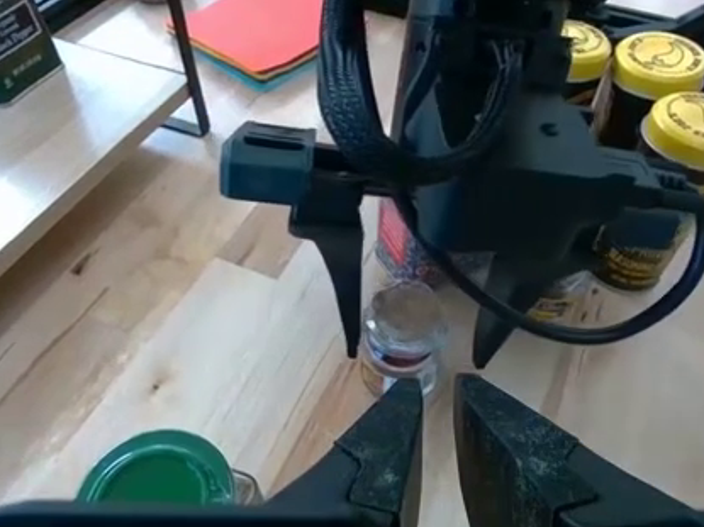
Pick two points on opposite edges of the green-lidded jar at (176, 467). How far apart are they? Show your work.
Actual size ≈ 3.9 cm
Edge pixels: (93, 464), (232, 469)
Apparent size = sqrt((232 - 93)^2 + (469 - 464)^2) = 139 px
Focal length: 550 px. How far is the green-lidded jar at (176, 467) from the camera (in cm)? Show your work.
Depth = focal length * actual size / apparent size = 550 * 3.9 / 139 = 15.4 cm
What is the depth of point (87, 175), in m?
0.320
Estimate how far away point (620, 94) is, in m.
0.297
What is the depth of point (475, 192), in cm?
16.3
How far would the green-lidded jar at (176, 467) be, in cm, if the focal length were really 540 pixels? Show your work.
Depth = focal length * actual size / apparent size = 540 * 3.9 / 139 = 15.2 cm
